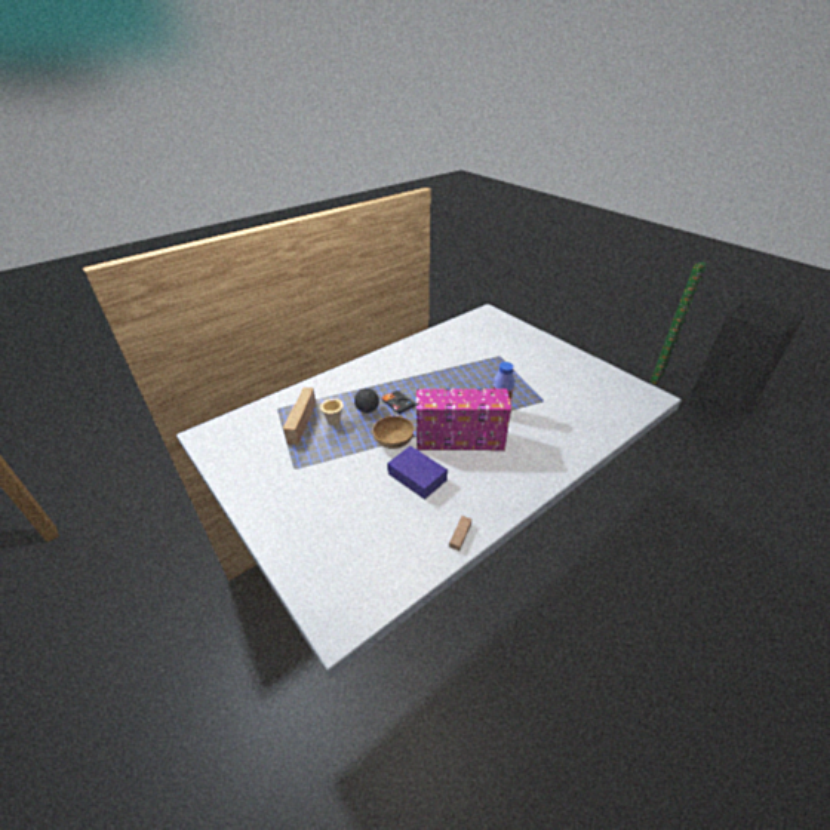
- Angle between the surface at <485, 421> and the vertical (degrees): 0°
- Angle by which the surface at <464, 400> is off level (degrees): 1°
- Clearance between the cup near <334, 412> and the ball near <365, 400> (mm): 31 mm
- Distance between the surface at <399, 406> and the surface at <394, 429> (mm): 77 mm
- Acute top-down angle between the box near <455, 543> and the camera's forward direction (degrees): 24°
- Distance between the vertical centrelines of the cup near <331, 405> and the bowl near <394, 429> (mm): 151 mm
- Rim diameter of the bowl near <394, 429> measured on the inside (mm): 82 mm
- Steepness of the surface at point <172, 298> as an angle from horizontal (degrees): 90°
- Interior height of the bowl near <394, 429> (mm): 29 mm
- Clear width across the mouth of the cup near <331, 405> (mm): 40 mm
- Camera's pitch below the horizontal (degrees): 40°
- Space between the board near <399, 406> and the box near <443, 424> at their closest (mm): 65 mm
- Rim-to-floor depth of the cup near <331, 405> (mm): 40 mm
